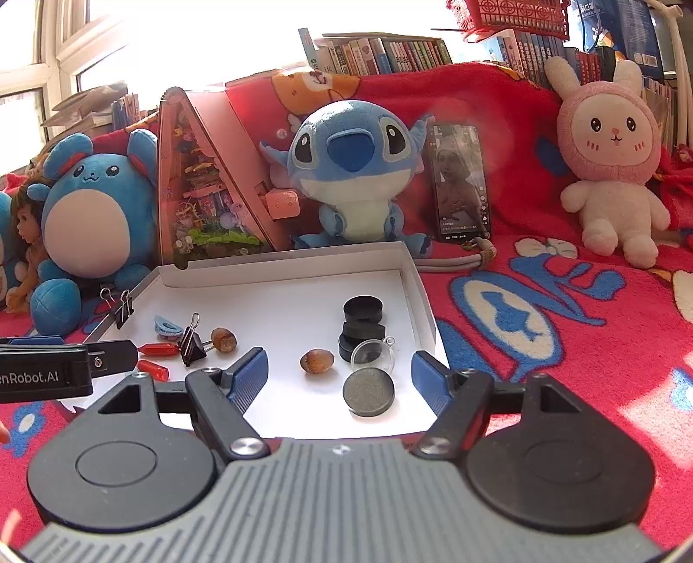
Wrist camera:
If things can only be pushed rightward in the camera's view, which of the phone or the nut seen at [316, 360] should be pushed to widen the gap between them? The phone.
Considering only the grey disc and the phone, is the phone in the foreground or the background? The background.
If the phone and the grey disc swapped places, would the phone end up farther from the camera than it is now? No.
If the image were flipped vertically, which would be further left, the nut seen at [316, 360] or the phone? The nut.
